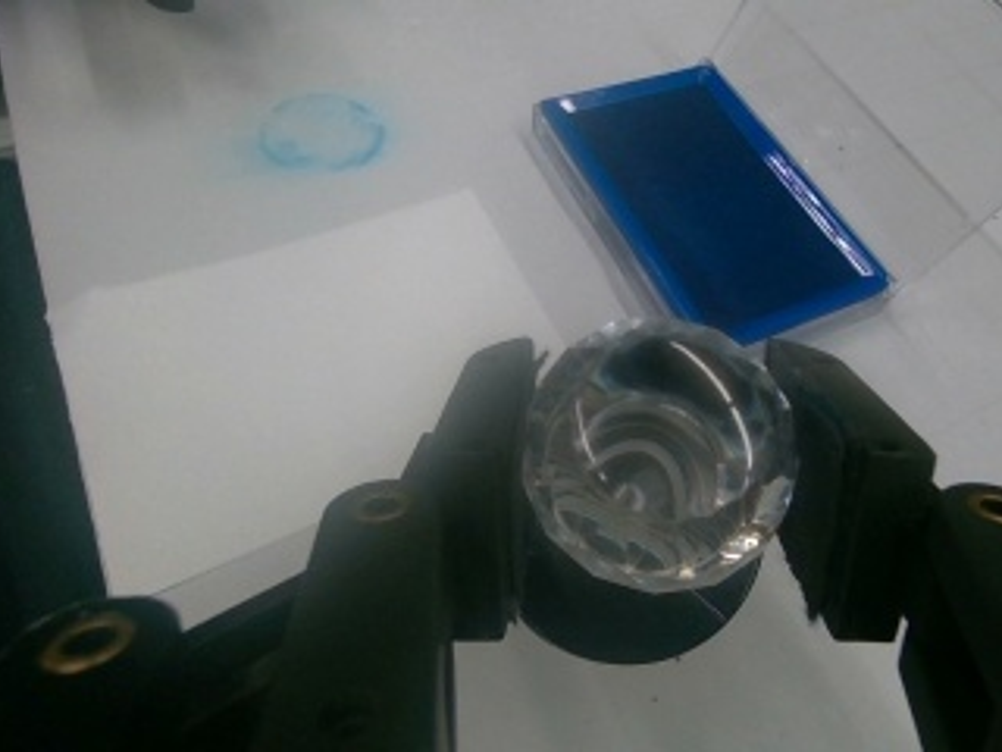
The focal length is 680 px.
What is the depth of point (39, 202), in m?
0.242
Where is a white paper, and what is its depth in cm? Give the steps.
Position in the image: (261, 368)
Edge pixels: (83, 452), (549, 328)
Apparent size = sqrt((549 - 83)**2 + (452 - 328)**2) = 482 px
True size ~ 14.7 cm
Distance = focal length * true size / apparent size = 680 * 14.7 / 482 = 20.7 cm
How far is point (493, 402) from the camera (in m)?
0.086
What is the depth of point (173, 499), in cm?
19.5
